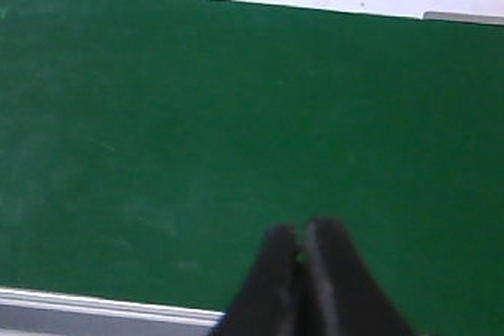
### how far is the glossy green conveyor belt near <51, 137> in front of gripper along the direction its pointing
7.5in or so.

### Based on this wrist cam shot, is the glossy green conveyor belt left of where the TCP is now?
Yes.

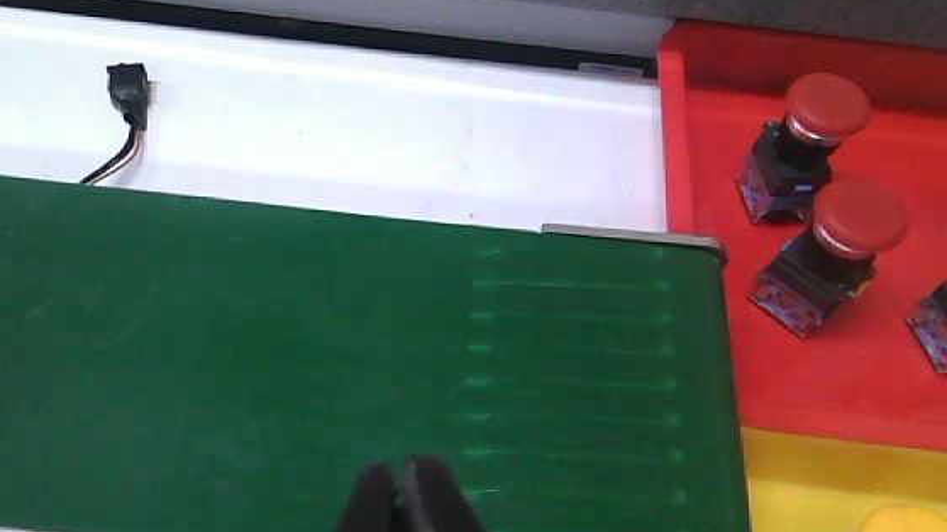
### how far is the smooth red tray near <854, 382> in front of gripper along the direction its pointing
10.3in or so.

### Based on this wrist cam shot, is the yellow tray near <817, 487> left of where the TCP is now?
No.

